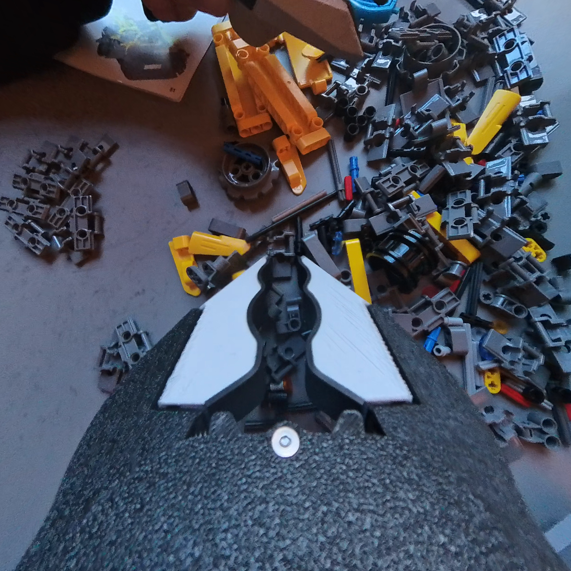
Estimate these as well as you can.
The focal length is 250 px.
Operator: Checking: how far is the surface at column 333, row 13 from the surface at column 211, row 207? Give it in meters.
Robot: My estimate is 0.117 meters.
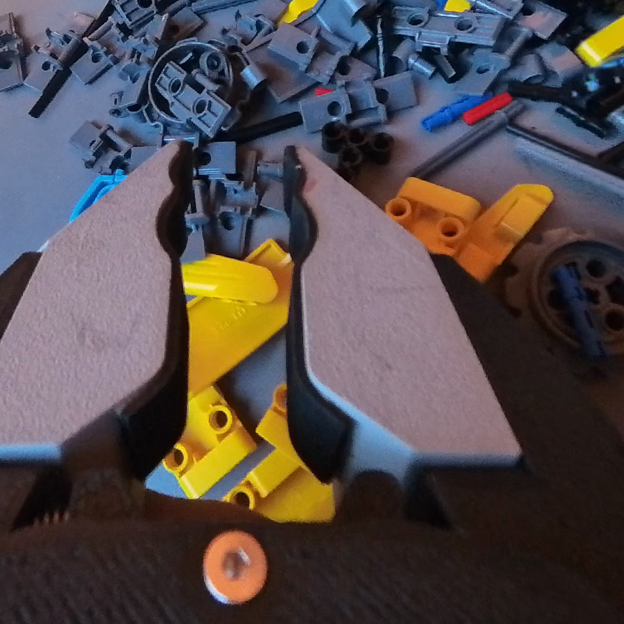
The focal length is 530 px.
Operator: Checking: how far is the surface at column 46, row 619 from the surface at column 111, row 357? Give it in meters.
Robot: My estimate is 0.032 meters.
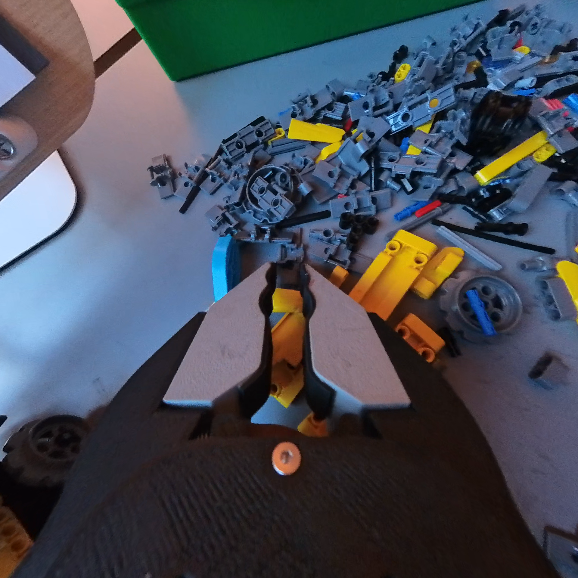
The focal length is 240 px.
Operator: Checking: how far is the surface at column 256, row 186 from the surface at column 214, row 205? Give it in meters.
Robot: My estimate is 0.037 meters.
